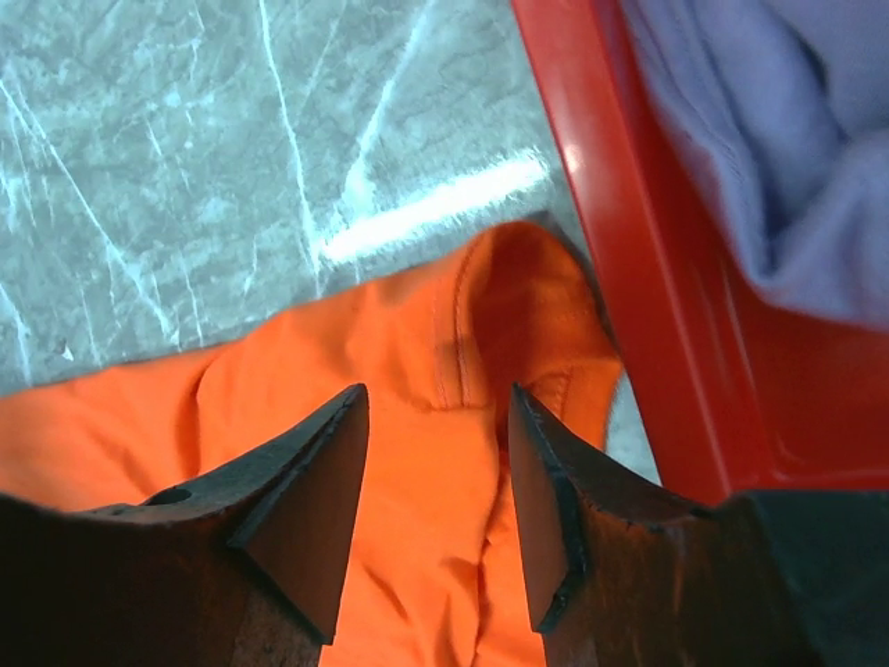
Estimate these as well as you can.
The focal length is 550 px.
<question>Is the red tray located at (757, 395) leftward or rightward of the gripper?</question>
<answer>right</answer>
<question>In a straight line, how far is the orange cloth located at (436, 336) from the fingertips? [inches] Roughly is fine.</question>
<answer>1</answer>
